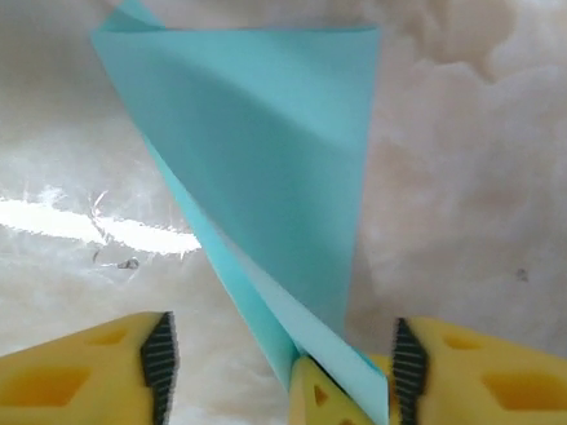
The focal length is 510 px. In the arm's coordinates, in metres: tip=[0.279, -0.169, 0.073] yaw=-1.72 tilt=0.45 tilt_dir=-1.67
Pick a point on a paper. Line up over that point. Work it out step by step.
Paper: pixel (251, 116)
Going straight down, the gripper lands at: (190, 192)
Offset right in the image ≈ 0.018 m
Offset up in the image ≈ 0.020 m
Image right, in the arm's axes = (cos(yaw), sin(yaw)) = (cos(-1.72), sin(-1.72)) = (-0.149, -0.989)
Image up, in the arm's axes = (-sin(yaw), cos(yaw)) = (0.989, -0.149)
Move = offset right × image right + offset up × image up = 0.018 × (-0.149, -0.989) + 0.020 × (0.989, -0.149) = (0.017, -0.021) m
Target = tip + move = (0.279, -0.169) + (0.017, -0.021) = (0.296, -0.190) m
Distance to move = √(0.017² + (-0.021)²) = 0.027 m
Lined up before the move (within 0.02 m)? 0.027 ≥ 0.02, so no
